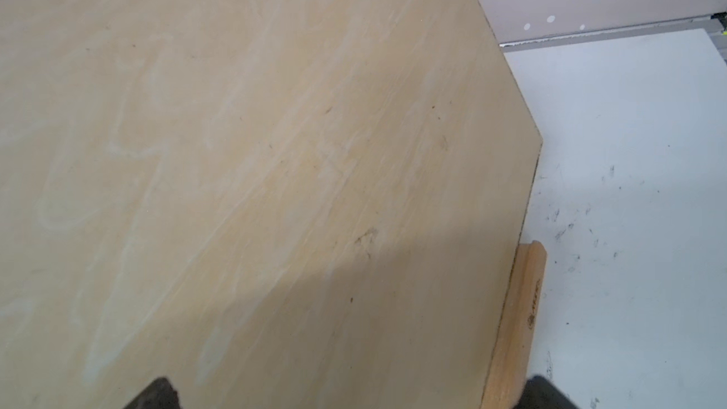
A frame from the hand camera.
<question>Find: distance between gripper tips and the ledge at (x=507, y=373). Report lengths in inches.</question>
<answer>7.9 inches.</answer>
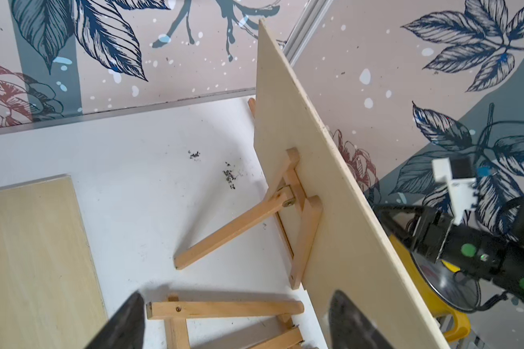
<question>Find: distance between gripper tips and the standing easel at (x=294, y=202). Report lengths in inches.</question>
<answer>11.3 inches.</answer>
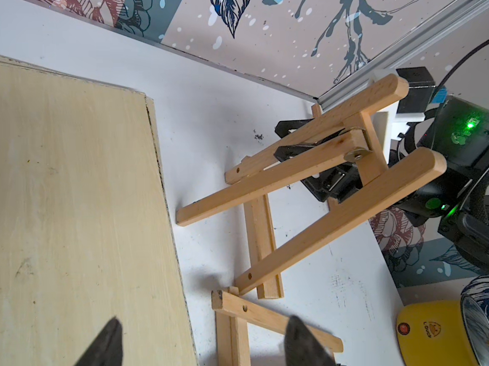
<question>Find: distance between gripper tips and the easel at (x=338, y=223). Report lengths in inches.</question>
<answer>7.8 inches.</answer>
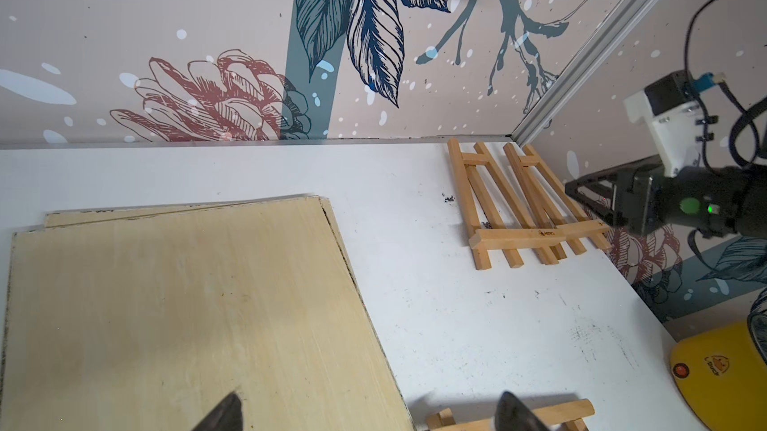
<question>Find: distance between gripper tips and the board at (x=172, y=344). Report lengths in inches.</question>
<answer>9.8 inches.</answer>
